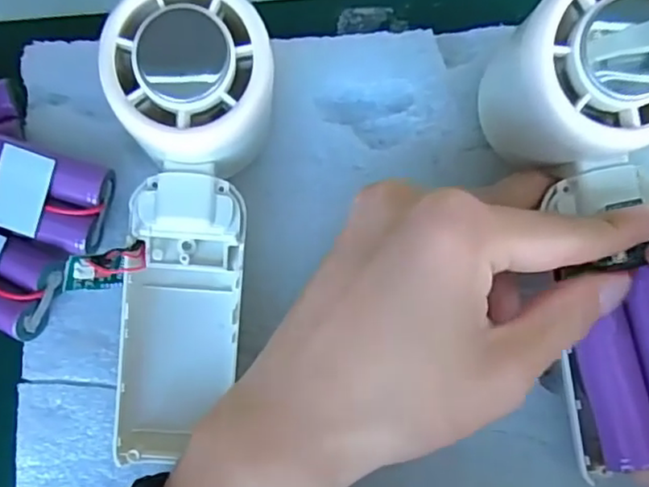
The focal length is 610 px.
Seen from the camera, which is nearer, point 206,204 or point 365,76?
point 206,204

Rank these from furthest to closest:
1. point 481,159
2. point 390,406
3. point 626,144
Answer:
point 481,159 → point 626,144 → point 390,406

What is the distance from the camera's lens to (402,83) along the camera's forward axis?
0.867 ft

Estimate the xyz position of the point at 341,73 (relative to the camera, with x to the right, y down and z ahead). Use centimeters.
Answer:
(0.5, -6.6, 26.6)

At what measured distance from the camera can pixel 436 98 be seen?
0.851 feet

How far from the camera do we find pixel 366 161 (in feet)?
0.845

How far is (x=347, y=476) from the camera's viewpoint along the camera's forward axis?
0.555 ft

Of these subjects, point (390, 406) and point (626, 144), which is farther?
point (626, 144)

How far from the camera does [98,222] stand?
243 millimetres

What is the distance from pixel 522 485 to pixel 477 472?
0.66 inches

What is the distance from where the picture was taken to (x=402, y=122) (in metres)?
0.260

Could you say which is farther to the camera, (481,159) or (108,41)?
(481,159)

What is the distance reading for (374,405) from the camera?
6.68 inches

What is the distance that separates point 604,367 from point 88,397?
7.54 inches

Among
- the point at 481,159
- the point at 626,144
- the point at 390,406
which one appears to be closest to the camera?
the point at 390,406

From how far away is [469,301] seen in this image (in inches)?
6.77

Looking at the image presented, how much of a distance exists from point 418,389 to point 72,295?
15.3 centimetres

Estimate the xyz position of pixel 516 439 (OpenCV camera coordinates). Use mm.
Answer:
(72, 75, 230)

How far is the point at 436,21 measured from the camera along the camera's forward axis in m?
0.280

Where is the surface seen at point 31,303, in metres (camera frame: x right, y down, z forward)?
(-0.114, 0.024, 0.229)

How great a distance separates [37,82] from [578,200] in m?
0.216

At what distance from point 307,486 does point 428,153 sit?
0.144 m
